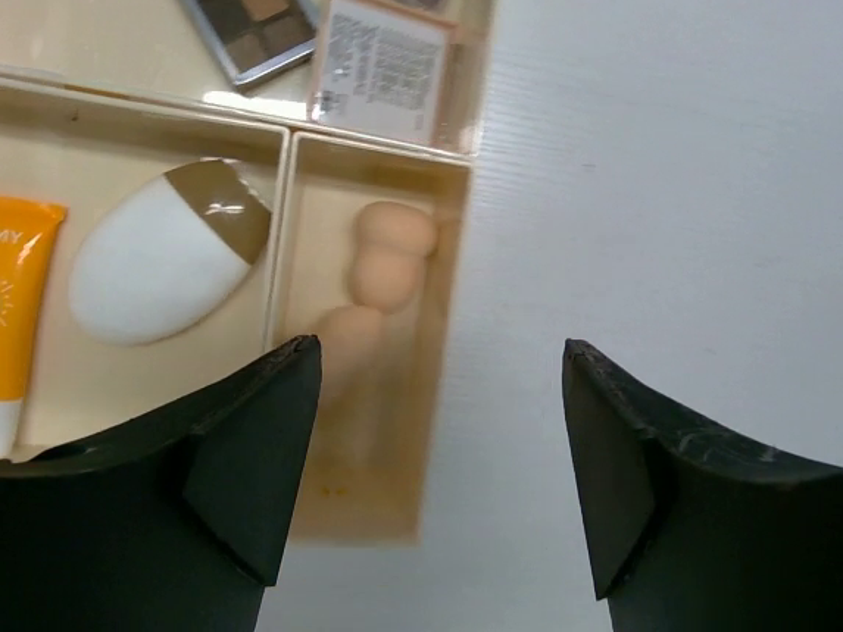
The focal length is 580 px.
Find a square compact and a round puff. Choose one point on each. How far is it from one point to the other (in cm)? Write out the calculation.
Square compact: at (253, 13), depth: about 26.7 cm
Round puff: at (397, 227), depth: about 27.0 cm
Difference across the image: about 12.0 cm
Depth difference = 27.0 - 26.7 = 0.3 cm
Total distance = sqrt(difference across the image^2 + depth difference^2) = sqrt(12.0^2 + 0.3^2) = 12.0 cm
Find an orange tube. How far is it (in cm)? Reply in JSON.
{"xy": [27, 221], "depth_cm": 25.4}
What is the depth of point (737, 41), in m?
0.338
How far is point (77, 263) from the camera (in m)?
0.253
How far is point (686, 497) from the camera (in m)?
0.067
